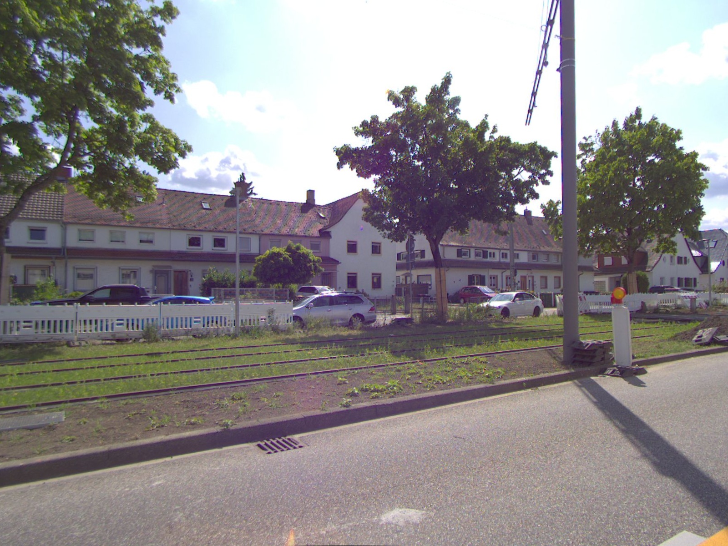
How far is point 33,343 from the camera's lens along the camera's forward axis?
35.1 feet

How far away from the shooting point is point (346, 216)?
126 ft

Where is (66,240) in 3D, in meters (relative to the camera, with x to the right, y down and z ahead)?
(-18.51, -1.96, 27.22)

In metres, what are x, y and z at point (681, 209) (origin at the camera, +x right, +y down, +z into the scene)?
(20.22, -3.91, 29.32)

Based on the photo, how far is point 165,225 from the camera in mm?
30359

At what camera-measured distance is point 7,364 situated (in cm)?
855

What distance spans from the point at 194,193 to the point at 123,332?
24554 mm

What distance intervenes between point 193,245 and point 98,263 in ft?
19.6

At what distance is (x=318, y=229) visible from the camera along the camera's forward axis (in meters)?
37.0

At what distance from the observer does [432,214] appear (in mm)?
18573

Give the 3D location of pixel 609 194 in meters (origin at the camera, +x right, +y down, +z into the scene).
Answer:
(14.20, -4.35, 26.61)

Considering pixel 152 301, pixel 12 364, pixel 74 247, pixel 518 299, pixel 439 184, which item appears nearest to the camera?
pixel 12 364

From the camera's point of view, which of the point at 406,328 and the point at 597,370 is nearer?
the point at 597,370

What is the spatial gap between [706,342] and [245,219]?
97.0ft

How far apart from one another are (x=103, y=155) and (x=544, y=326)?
16.6 m

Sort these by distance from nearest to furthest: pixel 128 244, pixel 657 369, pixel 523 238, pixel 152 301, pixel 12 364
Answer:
1. pixel 657 369
2. pixel 12 364
3. pixel 152 301
4. pixel 128 244
5. pixel 523 238

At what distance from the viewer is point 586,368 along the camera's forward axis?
8248 millimetres

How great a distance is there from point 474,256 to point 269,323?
35.0 metres

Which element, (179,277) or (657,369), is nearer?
(657,369)

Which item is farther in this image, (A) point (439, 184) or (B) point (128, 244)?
(B) point (128, 244)

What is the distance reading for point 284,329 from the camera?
48.3 feet

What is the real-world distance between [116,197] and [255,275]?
11706 mm

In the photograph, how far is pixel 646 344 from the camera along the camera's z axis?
1098cm
